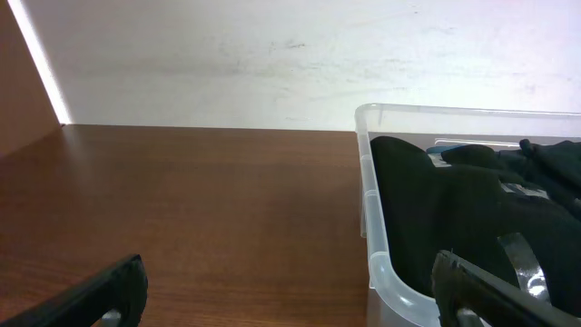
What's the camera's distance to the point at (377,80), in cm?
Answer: 57.4 centimeters.
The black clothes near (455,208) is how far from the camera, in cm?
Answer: 19.0 centimeters.
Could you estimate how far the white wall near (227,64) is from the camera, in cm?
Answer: 57.9 centimeters.
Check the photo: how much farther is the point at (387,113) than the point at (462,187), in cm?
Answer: 15.2 centimeters.
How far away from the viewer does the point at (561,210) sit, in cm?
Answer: 18.8 centimeters.
